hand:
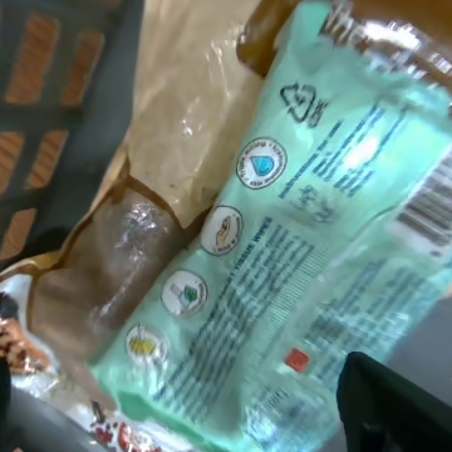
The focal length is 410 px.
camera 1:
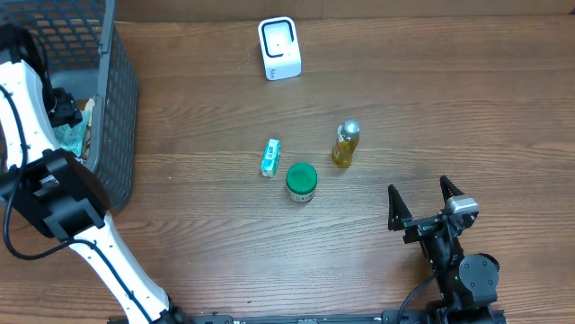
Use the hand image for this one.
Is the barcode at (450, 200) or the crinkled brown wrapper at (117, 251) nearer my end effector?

The crinkled brown wrapper

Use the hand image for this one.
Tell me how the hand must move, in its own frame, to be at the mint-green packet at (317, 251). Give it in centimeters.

Right: 4.0 cm, up: 1.9 cm and forward: 2.3 cm

